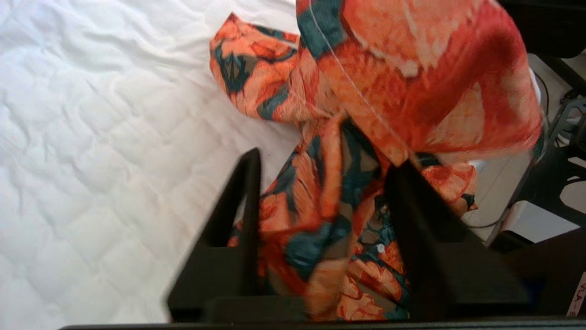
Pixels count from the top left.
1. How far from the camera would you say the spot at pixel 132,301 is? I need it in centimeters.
39.3 cm
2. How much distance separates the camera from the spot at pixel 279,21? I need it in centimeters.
50.2 cm
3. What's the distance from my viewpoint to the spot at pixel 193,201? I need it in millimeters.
423 mm
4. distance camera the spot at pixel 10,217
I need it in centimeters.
38.9 cm
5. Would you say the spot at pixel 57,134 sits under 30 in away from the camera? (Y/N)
Y
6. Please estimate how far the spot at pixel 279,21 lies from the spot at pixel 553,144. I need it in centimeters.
47.1 cm
